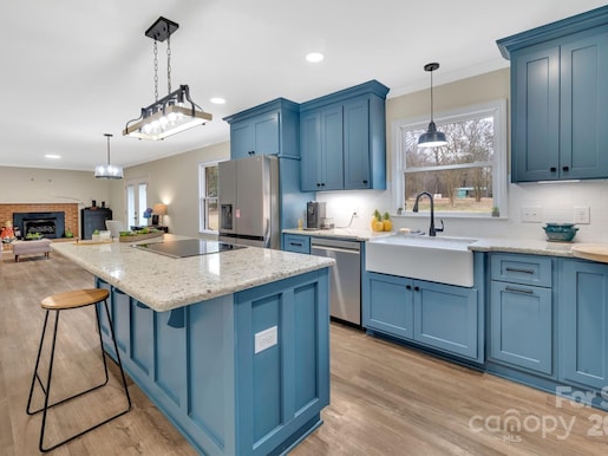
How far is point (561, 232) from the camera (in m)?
2.30
